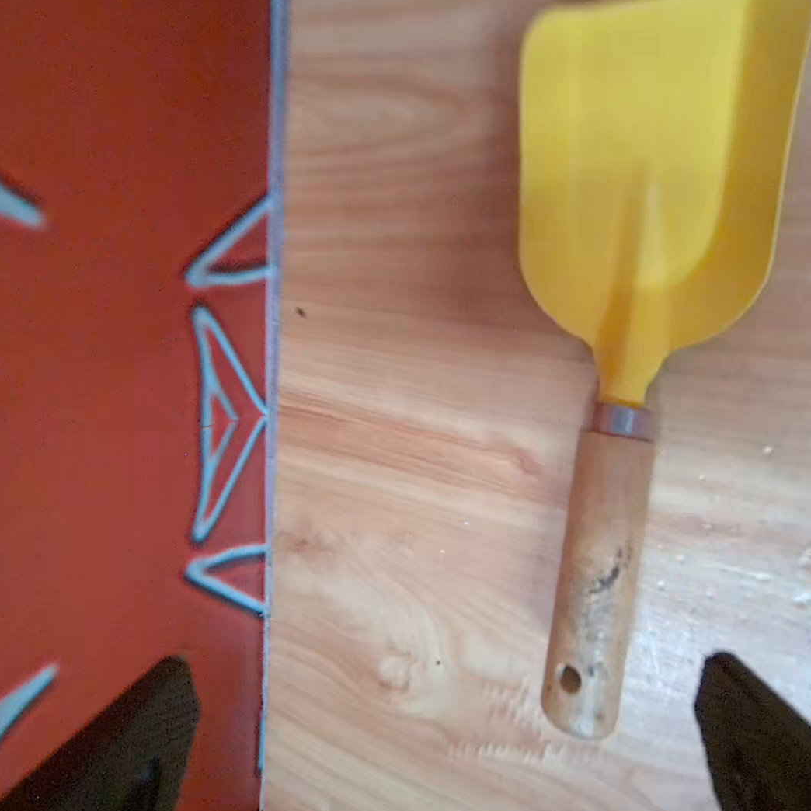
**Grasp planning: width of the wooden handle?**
Somewhere near 2.2 cm.

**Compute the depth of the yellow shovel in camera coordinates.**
That's 14.5 cm.

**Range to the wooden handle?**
14.5 cm or so.

